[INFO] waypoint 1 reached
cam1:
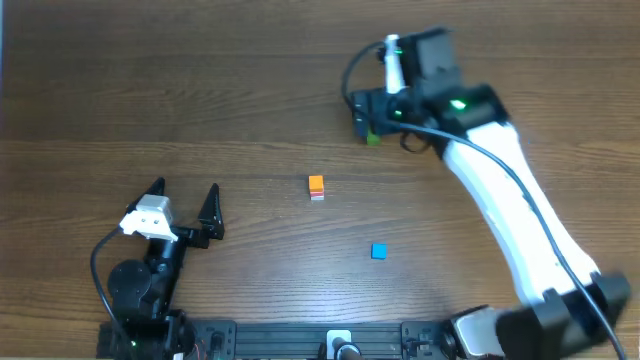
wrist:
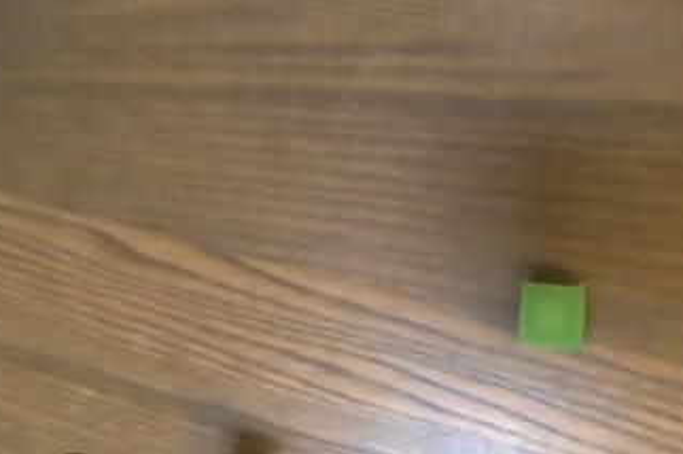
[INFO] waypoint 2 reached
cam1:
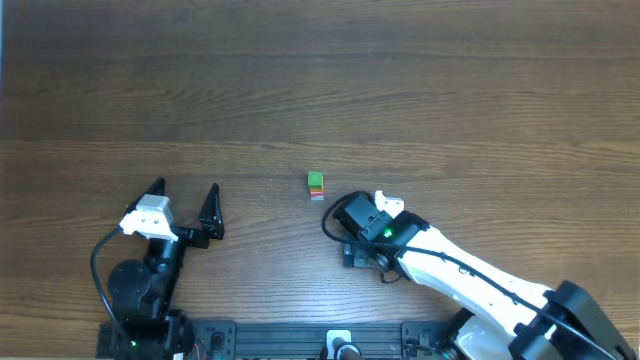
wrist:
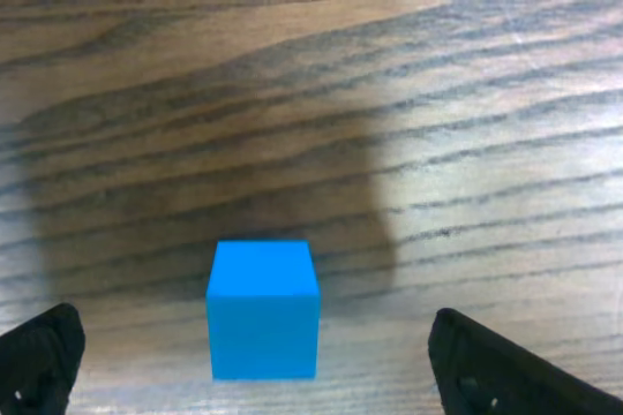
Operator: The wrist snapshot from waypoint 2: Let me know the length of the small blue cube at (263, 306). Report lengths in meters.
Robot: About 0.036 meters.
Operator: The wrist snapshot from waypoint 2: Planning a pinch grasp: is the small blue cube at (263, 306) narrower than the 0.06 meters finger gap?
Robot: Yes.
